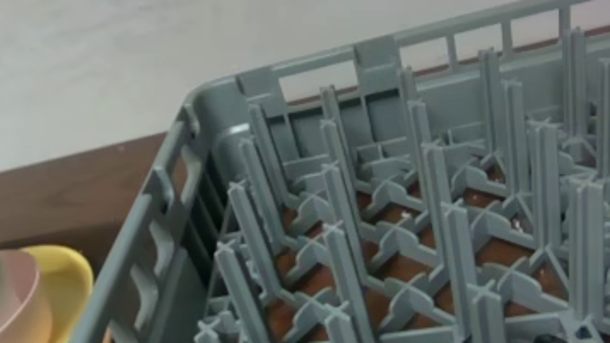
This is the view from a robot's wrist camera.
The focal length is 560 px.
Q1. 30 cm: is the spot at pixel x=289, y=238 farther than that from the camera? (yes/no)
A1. Yes.

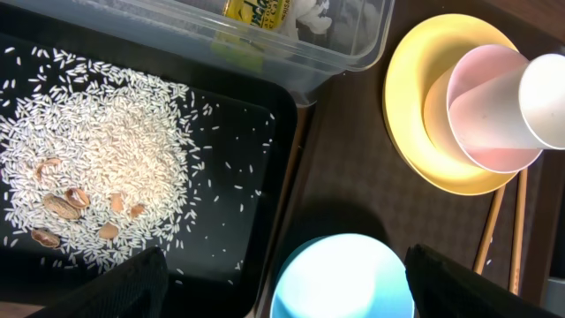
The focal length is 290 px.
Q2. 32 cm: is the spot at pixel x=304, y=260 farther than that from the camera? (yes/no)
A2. No.

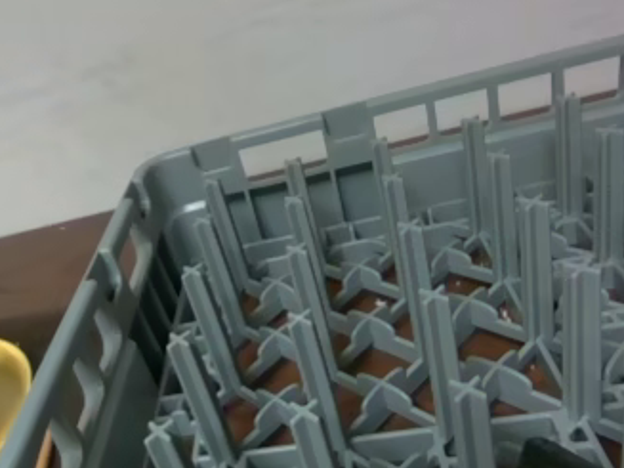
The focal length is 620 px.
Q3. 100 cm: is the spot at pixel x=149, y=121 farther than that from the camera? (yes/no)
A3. No.

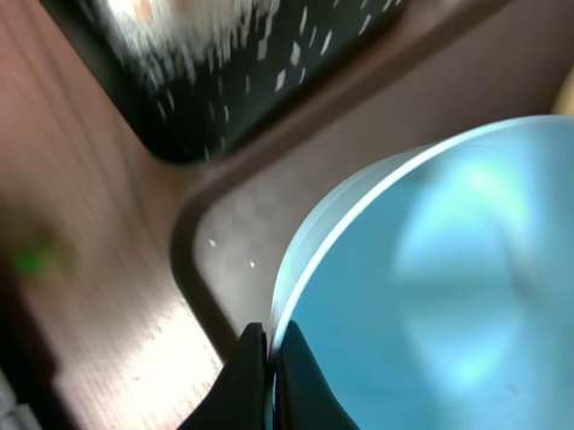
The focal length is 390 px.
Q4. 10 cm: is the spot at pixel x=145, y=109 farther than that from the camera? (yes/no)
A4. Yes.

